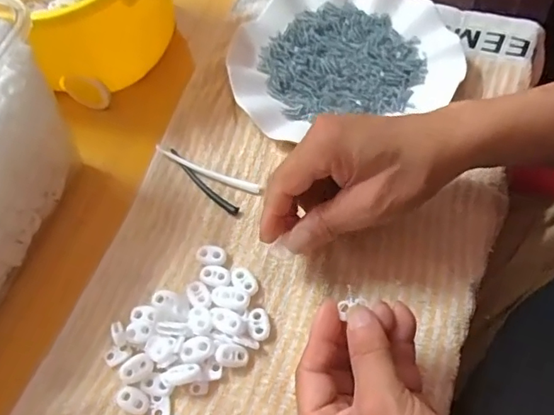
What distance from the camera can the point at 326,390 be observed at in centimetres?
27.2

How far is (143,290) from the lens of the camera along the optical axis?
0.361m

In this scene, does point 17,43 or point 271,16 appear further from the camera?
point 271,16

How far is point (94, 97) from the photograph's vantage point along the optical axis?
1.477ft

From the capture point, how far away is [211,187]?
400 mm

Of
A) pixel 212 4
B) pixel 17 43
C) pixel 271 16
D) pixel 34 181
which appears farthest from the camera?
pixel 212 4

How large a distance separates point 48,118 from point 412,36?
0.997ft

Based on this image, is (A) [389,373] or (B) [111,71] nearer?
(A) [389,373]

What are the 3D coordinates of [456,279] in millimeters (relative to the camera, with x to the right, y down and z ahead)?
(124, 50, 345)

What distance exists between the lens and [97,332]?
349 millimetres

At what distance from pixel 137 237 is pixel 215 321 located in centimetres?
9.9

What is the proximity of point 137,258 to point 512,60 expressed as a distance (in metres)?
0.352

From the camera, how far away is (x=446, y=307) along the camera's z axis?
0.332m

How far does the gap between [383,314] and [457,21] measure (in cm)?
31.0

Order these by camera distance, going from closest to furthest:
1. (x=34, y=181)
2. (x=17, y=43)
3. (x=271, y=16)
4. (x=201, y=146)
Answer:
(x=17, y=43) < (x=34, y=181) < (x=201, y=146) < (x=271, y=16)

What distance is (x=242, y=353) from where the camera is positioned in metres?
0.327

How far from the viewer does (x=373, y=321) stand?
277 mm

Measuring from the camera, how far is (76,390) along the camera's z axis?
0.329m

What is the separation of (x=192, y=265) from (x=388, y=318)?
0.152 meters

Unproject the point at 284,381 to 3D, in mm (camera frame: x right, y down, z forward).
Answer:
(5, 114, 322)

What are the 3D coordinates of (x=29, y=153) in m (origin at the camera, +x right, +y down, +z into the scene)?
(-0.174, -0.038, 0.356)

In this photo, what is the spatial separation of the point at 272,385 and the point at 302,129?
199mm

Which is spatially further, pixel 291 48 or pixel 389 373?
pixel 291 48
